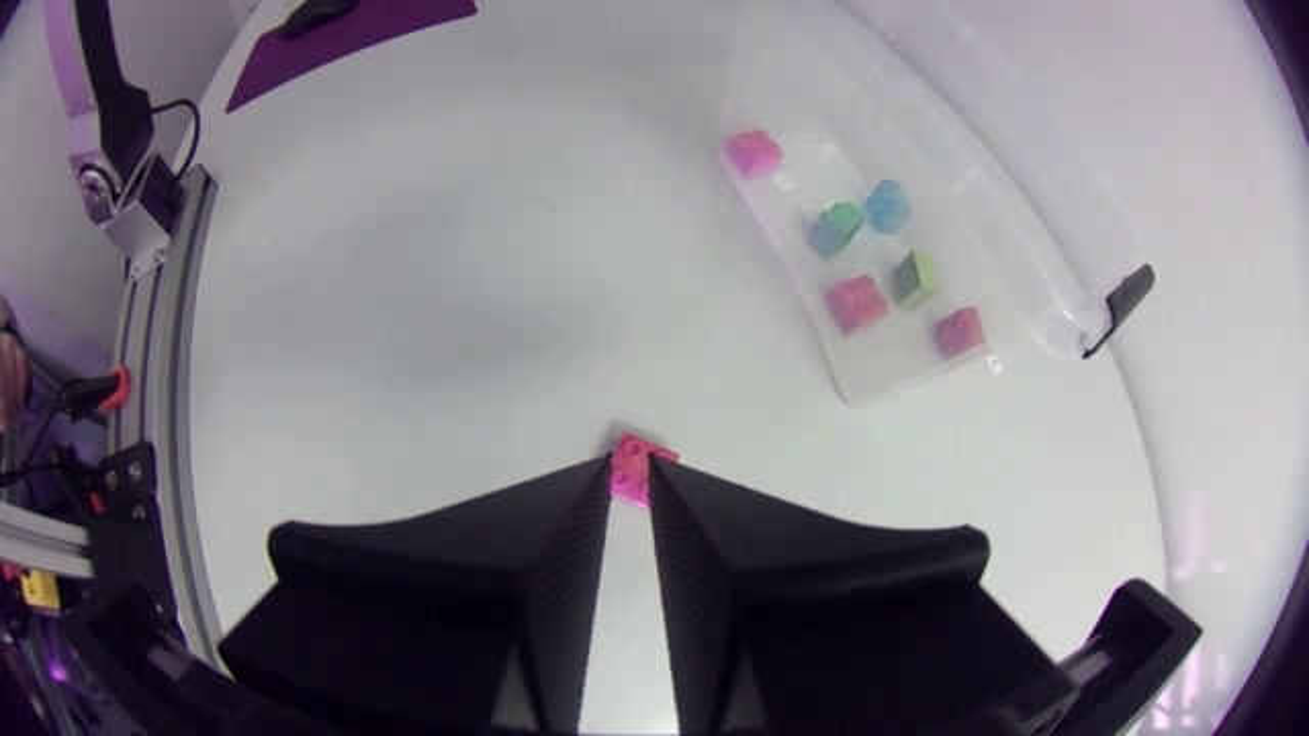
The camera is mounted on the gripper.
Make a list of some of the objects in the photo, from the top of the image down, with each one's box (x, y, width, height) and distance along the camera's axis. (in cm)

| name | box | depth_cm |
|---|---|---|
| pink toy block | [726, 131, 57, 47] | 32.4 |
| pink toy block | [826, 276, 64, 59] | 26.7 |
| pink toy block | [610, 433, 69, 74] | 23.7 |

